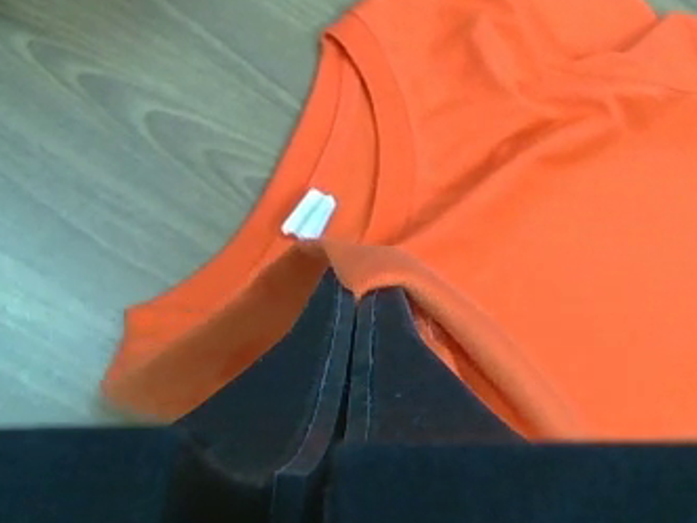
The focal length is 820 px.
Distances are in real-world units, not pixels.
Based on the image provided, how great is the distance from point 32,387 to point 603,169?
0.33 meters

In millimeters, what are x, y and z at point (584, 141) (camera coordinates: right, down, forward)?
(140, -71, 477)

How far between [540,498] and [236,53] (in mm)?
410

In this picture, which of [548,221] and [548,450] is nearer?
[548,450]

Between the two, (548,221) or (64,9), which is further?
(548,221)

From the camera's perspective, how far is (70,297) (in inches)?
14.64

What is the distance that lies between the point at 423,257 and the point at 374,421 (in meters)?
0.35

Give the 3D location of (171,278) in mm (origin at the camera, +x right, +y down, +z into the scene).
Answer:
(-82, 7, 388)

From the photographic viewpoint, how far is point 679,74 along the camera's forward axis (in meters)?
0.50

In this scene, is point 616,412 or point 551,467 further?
point 616,412

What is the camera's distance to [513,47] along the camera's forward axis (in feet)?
1.57

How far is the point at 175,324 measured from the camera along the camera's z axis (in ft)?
1.25

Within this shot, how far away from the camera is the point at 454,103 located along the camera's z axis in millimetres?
455

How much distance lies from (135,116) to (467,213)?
0.18m

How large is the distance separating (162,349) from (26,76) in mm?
144

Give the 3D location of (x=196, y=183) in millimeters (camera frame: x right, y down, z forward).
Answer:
(-73, -38, 400)

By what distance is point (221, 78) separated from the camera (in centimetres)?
41.5

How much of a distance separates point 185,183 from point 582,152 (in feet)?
0.76

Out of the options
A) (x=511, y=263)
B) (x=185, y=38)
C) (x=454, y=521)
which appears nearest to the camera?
(x=454, y=521)

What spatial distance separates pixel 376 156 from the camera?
1.422ft

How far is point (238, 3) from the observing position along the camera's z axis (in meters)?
0.43

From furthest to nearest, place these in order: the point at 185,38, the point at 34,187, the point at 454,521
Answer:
the point at 185,38, the point at 34,187, the point at 454,521

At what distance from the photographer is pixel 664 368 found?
463 mm
